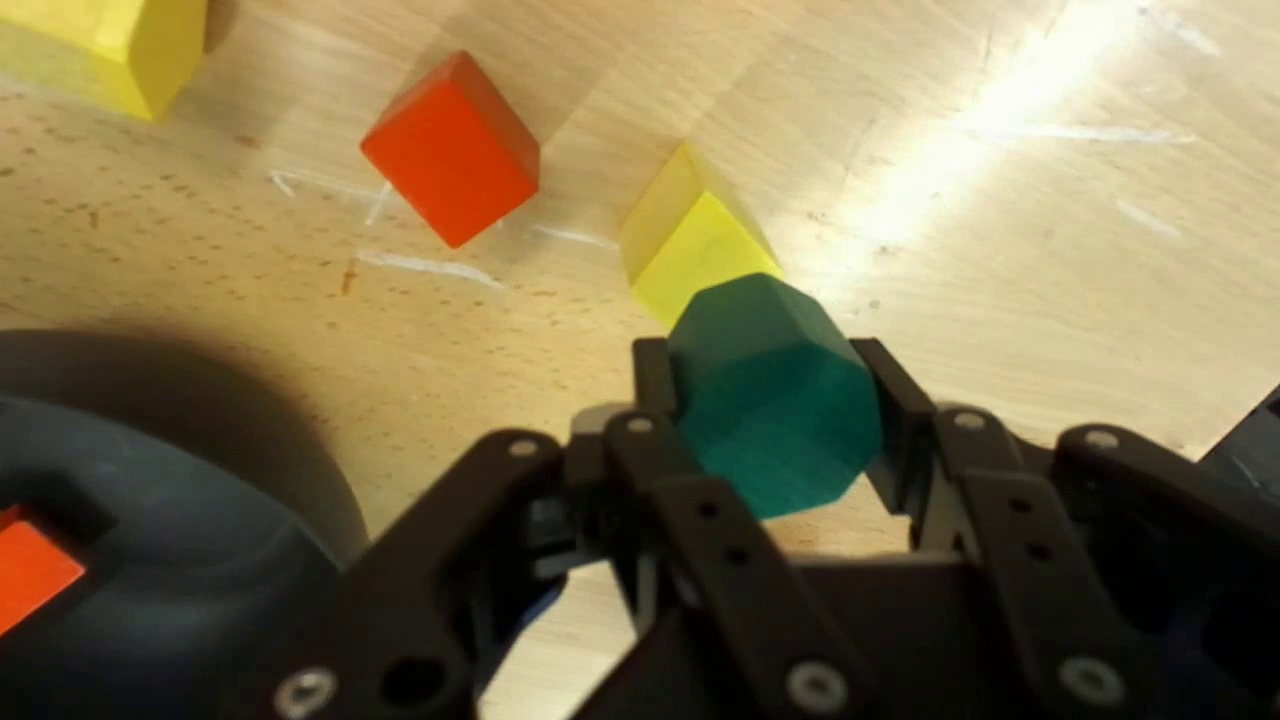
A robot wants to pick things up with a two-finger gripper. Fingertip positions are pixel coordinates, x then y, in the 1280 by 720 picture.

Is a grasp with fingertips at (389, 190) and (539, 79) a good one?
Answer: Yes

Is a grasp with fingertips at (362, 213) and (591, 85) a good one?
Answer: Yes

